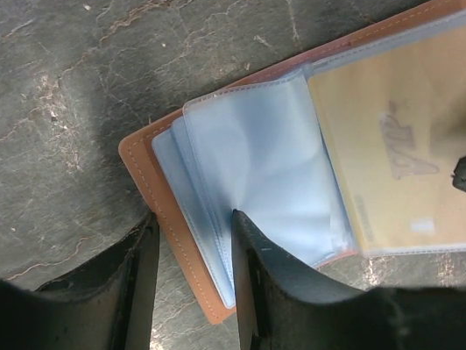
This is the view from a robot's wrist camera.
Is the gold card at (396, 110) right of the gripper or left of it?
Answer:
right
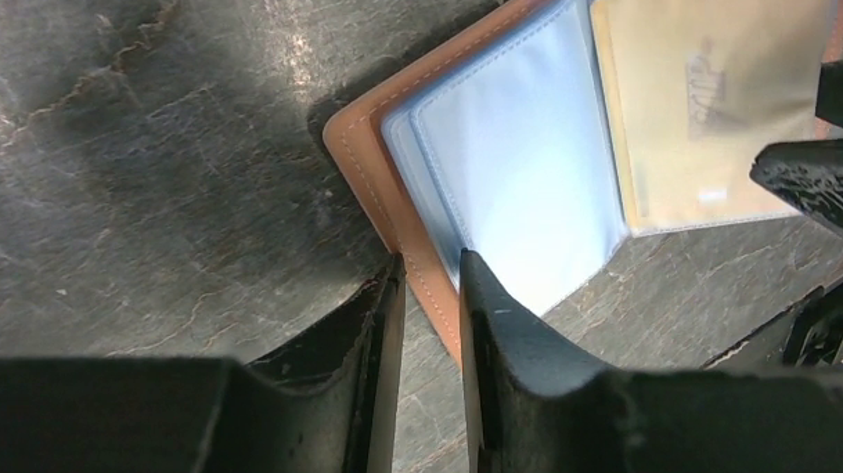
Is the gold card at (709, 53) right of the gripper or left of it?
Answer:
right
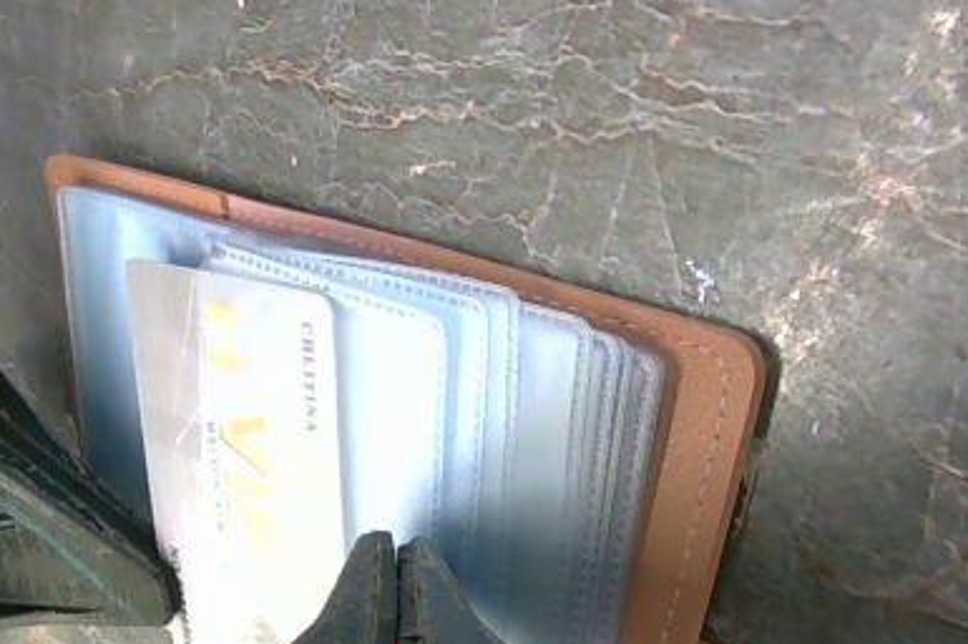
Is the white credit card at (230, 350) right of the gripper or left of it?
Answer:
left
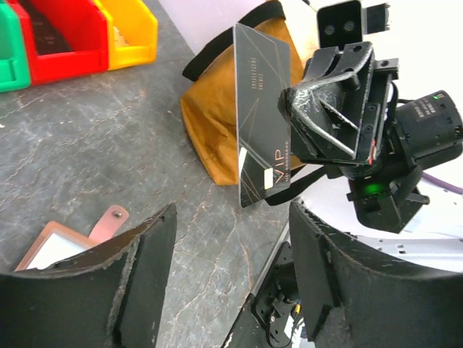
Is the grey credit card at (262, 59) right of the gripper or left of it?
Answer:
right
